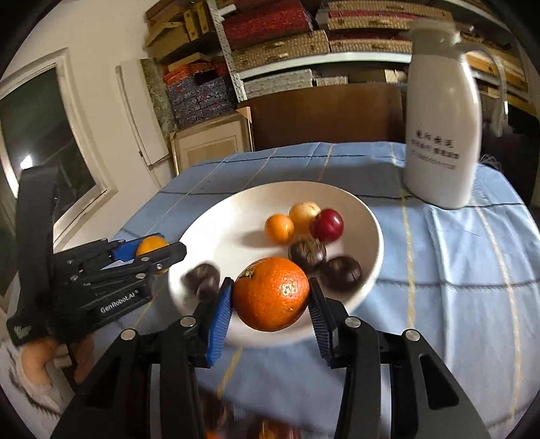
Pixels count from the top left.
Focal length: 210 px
Would the small red fruit at (327, 226) go between two walls 5 centimetres apart? (yes/no) Yes
Out of the small red fruit at (327, 226) and the plate at (227, 236), which one is the farther away? The plate
Depth reading at the dark fruit at (340, 273) in centimeters? 18.1 centimetres
Estimate how far from the lens the tall white thermos jug at (432, 182) is. In centimeters, please. 23.8 centimetres
